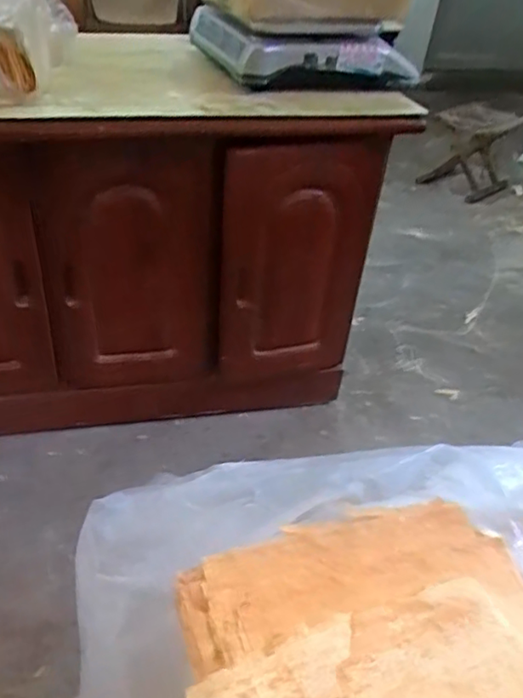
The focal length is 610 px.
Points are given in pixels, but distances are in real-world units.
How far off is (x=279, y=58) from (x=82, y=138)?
36.1cm

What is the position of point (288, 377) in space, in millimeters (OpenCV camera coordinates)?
(61, 67, 1387)

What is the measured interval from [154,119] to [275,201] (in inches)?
10.36

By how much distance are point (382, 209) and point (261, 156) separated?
1.421 meters

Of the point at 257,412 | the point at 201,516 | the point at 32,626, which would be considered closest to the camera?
the point at 201,516

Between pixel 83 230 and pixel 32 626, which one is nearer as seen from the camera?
pixel 32 626

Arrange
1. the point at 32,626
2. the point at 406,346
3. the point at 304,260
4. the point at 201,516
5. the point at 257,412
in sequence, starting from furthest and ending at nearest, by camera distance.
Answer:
1. the point at 406,346
2. the point at 257,412
3. the point at 304,260
4. the point at 32,626
5. the point at 201,516

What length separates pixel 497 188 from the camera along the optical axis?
247.6 cm

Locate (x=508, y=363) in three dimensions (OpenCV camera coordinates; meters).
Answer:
(0.653, 0.043, 1.646)

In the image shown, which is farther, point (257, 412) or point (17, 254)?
point (257, 412)

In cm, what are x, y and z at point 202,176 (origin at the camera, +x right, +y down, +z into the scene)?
(-10.2, -29.2, 106.5)

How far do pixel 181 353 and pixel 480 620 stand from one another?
0.930 metres

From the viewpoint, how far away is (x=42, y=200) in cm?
102.5

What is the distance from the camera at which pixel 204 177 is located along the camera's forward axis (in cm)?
106.7

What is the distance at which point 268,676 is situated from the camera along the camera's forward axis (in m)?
0.421

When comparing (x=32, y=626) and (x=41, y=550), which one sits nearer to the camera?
(x=32, y=626)

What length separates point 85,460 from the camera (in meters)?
1.308

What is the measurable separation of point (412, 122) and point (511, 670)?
34.89 inches

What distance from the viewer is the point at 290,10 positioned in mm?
1005

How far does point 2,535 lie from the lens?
1.128m

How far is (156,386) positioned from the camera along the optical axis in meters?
1.340

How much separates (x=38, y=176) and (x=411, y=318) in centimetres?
116.1

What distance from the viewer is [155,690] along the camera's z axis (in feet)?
1.771
